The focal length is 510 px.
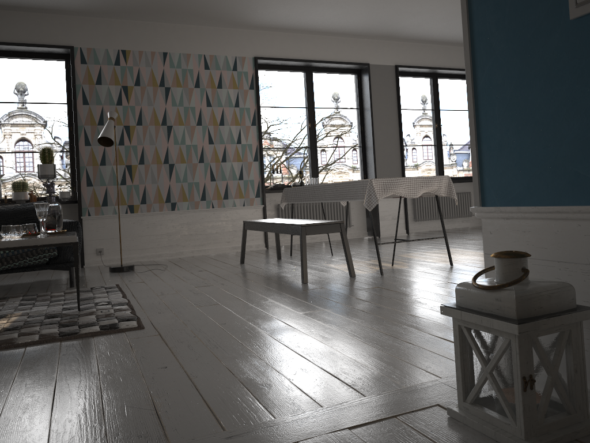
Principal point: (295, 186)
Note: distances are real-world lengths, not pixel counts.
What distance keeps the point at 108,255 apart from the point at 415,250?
3.63 metres

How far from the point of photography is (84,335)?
2678 millimetres

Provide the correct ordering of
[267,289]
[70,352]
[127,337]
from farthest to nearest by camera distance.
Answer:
[267,289] > [127,337] > [70,352]

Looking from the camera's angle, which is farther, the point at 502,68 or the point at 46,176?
the point at 46,176

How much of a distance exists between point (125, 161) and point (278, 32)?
9.08 ft

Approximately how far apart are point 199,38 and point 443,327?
5361 millimetres

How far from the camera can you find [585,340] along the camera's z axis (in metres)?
1.47

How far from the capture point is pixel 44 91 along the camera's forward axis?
111ft

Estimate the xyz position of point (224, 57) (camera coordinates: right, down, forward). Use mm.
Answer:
(-938, -1729, 6827)

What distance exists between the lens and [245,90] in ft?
22.7

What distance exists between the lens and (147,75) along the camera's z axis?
6.42m

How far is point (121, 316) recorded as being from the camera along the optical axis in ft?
9.90

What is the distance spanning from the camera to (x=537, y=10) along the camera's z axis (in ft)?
5.14

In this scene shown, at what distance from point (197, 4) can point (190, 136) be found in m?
1.62

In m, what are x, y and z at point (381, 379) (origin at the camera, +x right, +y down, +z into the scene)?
(0.31, 0.69, 1.82)

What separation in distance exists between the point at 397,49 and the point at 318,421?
718cm

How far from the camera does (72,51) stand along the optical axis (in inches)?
238

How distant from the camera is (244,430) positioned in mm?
1478

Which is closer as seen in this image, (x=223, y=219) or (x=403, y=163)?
(x=223, y=219)

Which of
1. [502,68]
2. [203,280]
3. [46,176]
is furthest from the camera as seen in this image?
[46,176]

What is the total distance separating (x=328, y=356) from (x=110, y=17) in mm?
5506

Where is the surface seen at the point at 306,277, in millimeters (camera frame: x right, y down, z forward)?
(87, 706, 3953)

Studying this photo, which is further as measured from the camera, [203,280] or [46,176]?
[46,176]
